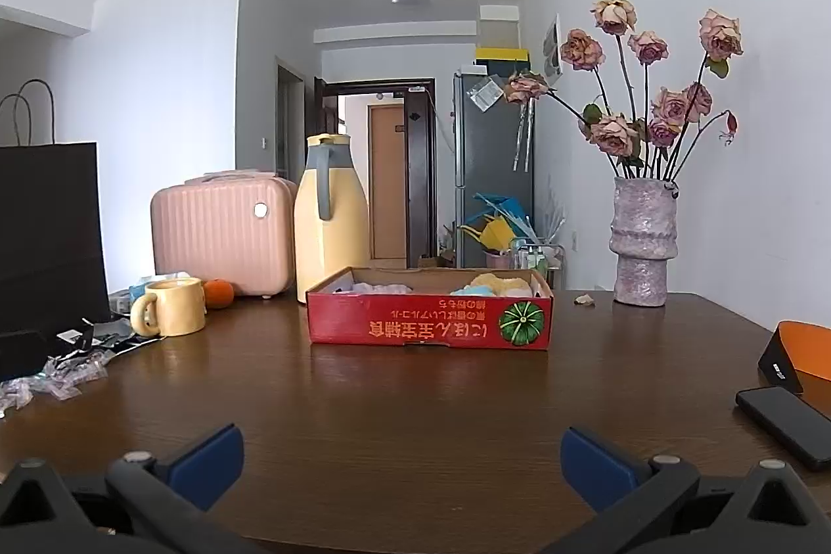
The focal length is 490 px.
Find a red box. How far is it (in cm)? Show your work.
Pixel: (433, 317)
Edge pixels: (306, 303), (551, 310)
Apparent size = √((551 - 306)² + (310 - 303)²) = 245 px
True size ≈ 32.3 cm
Depth = focal length · true size / apparent size = 490 · 32.3 / 245 = 64.6 cm
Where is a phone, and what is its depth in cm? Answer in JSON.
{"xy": [784, 415], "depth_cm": 36.0}
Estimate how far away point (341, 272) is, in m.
0.81
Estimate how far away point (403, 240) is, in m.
5.48
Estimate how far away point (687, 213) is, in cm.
102.2
